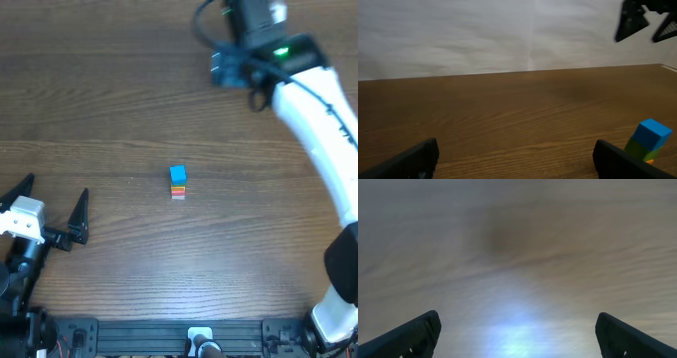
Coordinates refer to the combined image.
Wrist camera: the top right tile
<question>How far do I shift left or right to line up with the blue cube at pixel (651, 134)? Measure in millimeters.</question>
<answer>171 mm right.</answer>
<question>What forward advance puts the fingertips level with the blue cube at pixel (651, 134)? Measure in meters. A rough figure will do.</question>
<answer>0.10 m.</answer>
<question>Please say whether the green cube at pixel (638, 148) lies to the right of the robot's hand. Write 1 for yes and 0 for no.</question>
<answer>1</answer>
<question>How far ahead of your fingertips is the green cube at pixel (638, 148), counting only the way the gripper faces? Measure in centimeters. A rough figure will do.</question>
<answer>11 cm.</answer>
